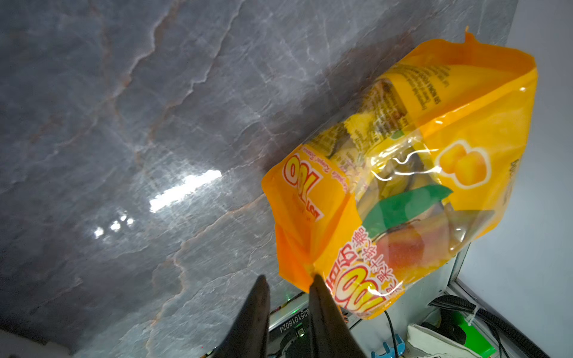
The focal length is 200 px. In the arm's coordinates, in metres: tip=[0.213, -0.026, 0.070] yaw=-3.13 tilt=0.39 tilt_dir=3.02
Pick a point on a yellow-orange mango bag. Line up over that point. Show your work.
Yellow-orange mango bag: pixel (394, 187)
Going straight down, the gripper lands at: (256, 208)
Error right in the image ~ 0.066 m
Error up in the image ~ 0.033 m
Image right, in the arm's axes = (cos(yaw), sin(yaw)) = (cos(-3.13), sin(-3.13)) = (-1.000, -0.012)
Image up, in the arm's axes = (-sin(yaw), cos(yaw)) = (0.012, -1.000)
Move = error right * image right + error up * image up = 0.066 * (-1.000, -0.012) + 0.033 * (0.012, -1.000) = (-0.066, -0.034) m
Target = tip + move = (0.213, -0.026) + (-0.066, -0.034) = (0.147, -0.060) m
Length of the move = sqrt((-0.066)**2 + (-0.034)**2) = 0.074 m
Already lined up (within 0.02 m)? 0.074 >= 0.02, so no
